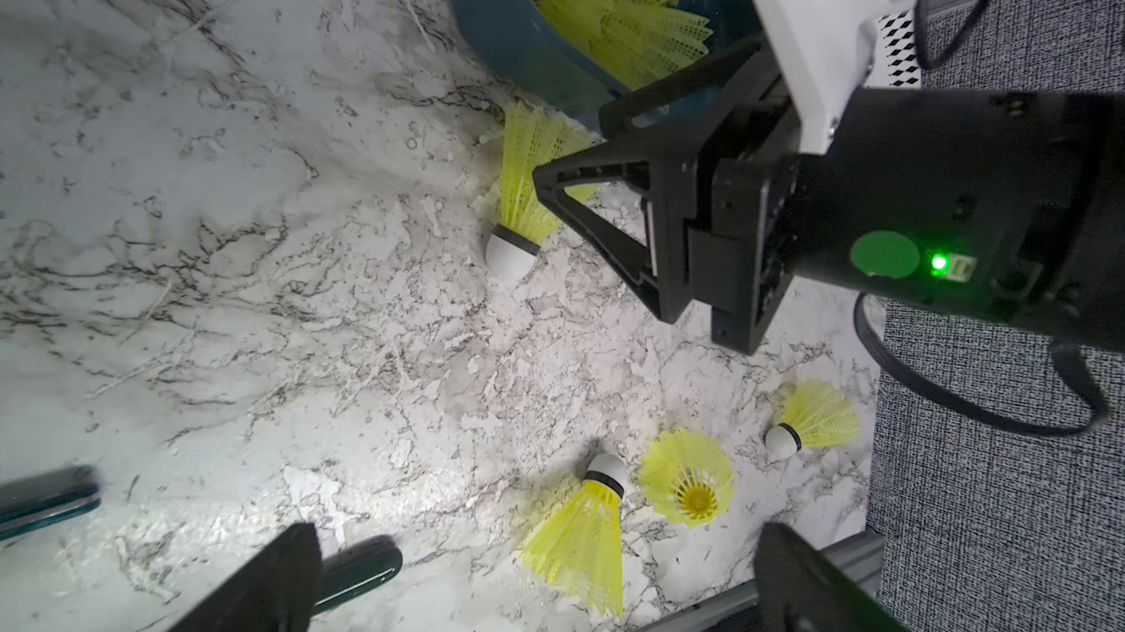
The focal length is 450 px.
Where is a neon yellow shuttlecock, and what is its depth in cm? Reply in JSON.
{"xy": [685, 475], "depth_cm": 33.3}
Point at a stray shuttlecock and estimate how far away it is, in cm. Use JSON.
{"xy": [509, 258], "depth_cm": 22.8}
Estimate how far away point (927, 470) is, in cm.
60.1
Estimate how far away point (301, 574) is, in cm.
8.9
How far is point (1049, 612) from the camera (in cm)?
50.6
